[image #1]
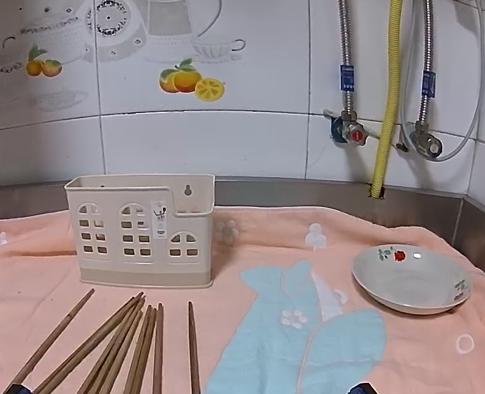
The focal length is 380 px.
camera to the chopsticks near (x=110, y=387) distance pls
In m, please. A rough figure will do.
0.31 metres

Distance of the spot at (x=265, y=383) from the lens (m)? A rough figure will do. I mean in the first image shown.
0.34 metres

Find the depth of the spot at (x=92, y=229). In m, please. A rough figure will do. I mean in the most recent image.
0.48 metres

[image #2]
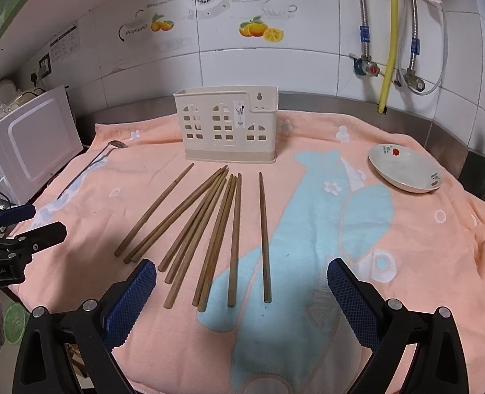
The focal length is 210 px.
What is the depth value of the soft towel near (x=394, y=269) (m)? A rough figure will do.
0.20 metres

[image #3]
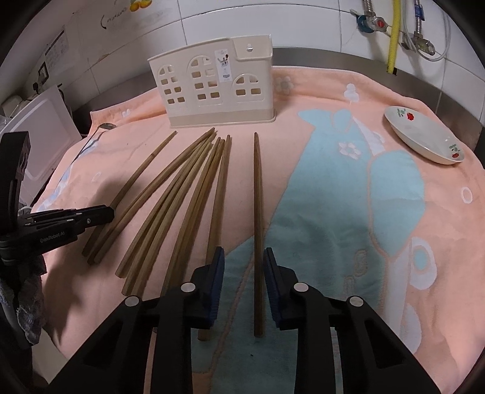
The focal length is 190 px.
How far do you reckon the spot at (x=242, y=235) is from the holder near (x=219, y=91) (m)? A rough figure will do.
0.22 metres

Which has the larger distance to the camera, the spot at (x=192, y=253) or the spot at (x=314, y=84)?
the spot at (x=314, y=84)

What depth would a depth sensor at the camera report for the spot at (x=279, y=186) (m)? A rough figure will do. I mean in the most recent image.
0.18 metres

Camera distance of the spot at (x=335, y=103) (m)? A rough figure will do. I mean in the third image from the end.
0.60 metres

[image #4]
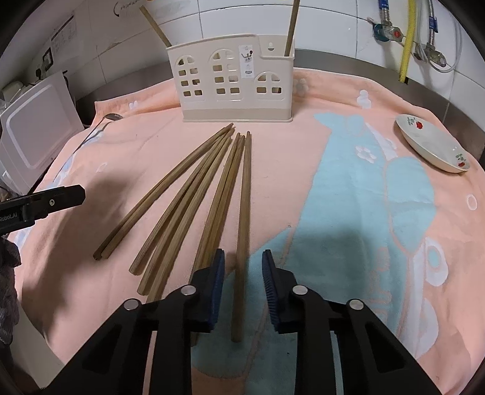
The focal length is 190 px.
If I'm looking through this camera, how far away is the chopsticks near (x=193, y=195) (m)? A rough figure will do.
0.18 metres

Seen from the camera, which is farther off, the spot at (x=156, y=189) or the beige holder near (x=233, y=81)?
the beige holder near (x=233, y=81)

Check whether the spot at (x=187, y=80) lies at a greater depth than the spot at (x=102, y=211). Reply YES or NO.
YES

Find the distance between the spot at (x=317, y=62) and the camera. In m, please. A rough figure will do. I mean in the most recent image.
0.29 metres

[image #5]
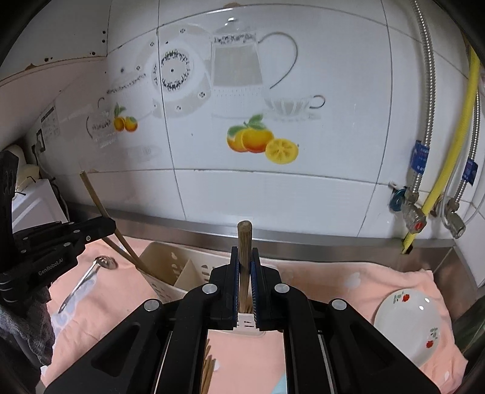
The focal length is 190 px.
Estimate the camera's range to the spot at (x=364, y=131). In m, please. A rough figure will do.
0.20 metres

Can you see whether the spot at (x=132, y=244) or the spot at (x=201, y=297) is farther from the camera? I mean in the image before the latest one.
the spot at (x=132, y=244)

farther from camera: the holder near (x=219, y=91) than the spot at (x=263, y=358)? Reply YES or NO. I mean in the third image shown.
YES

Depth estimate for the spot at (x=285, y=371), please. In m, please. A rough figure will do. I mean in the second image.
0.14 metres

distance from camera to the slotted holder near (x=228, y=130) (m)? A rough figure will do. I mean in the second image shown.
0.38 metres

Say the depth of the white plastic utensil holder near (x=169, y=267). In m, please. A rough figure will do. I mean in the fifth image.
0.29 metres

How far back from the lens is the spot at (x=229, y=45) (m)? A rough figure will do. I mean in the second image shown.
0.40 metres

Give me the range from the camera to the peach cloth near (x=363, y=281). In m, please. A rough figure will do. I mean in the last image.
0.30 metres

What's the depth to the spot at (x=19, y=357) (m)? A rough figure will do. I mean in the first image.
0.34 metres

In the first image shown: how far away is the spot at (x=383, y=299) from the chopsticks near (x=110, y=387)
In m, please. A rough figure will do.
0.35 metres

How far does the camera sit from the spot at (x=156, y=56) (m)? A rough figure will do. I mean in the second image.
0.43 metres

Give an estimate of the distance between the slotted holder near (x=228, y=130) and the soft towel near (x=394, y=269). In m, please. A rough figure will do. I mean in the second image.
0.35 metres

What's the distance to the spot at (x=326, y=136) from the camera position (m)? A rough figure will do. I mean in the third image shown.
0.23 metres

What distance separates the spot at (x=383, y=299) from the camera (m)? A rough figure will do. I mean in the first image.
0.46 metres

